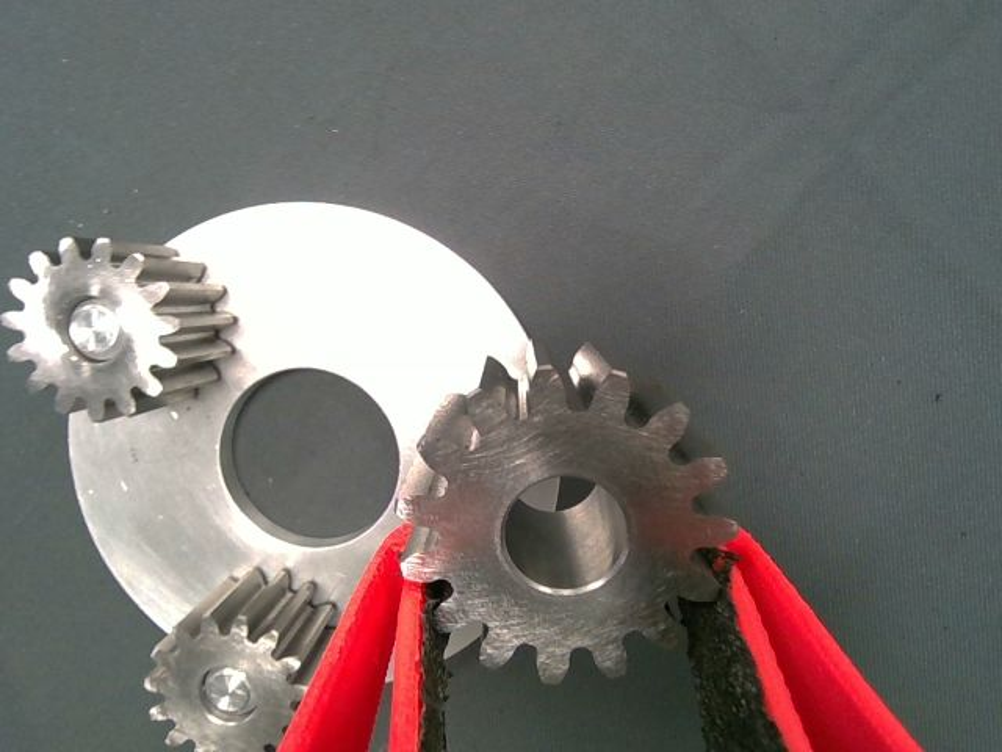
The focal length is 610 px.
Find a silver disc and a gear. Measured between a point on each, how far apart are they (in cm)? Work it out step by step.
Silver disc: pixel (342, 290), depth: about 15.6 cm
Gear: pixel (558, 578), depth: about 7.8 cm
Offset in the image plane: about 7.0 cm
Depth offset = 15.6 - 7.8 = 7.8 cm
Straight-line distance = sqrt(offset in the image plane^2 + depth offset^2) = sqrt(7.0^2 + 7.8^2) = 10.5 cm
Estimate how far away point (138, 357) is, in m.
0.13
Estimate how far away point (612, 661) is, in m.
0.08
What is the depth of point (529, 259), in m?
0.16
